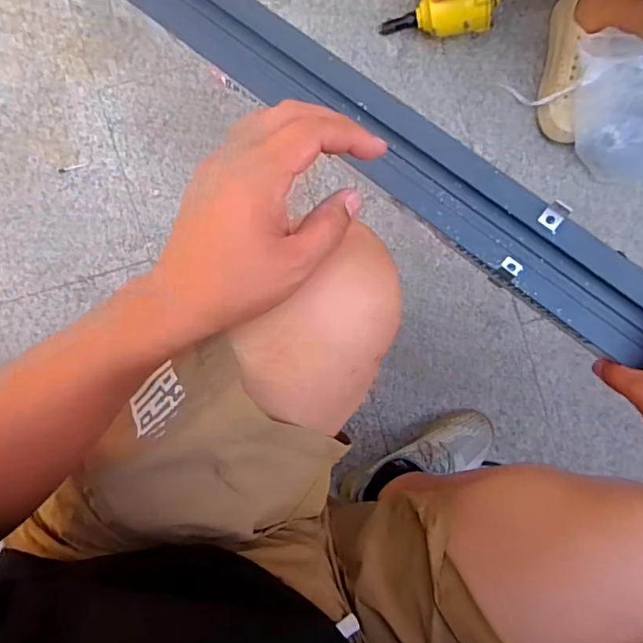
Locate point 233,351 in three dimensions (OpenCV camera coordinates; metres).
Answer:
(-0.060, 0.021, 0.341)

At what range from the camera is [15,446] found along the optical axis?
0.948 feet

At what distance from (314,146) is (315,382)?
150 mm

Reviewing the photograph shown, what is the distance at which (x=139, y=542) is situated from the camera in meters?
0.397

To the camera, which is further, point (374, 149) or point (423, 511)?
point (423, 511)

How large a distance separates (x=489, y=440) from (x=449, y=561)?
50.8 cm

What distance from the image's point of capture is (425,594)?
442mm

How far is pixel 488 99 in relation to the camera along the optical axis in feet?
3.050

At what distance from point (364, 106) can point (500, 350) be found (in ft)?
1.790

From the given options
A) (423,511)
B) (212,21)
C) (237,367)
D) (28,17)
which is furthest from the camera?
(28,17)

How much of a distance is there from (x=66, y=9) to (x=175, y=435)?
84.9 centimetres

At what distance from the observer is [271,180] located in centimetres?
28.2

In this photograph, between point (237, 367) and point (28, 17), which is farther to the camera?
point (28, 17)

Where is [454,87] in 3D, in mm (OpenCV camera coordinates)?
(233, -412, 926)

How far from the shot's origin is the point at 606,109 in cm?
85.1

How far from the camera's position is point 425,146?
0.569 metres

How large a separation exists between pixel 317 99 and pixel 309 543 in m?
0.472

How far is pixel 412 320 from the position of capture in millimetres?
920

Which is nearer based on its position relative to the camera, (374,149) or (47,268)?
(374,149)

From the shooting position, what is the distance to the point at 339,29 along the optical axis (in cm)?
90.3

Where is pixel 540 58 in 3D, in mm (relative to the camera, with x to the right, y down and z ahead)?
(391, -469, 947)

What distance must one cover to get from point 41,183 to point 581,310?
83.0 cm

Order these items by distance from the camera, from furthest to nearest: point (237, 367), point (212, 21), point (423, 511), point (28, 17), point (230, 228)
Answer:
point (28, 17), point (212, 21), point (423, 511), point (237, 367), point (230, 228)
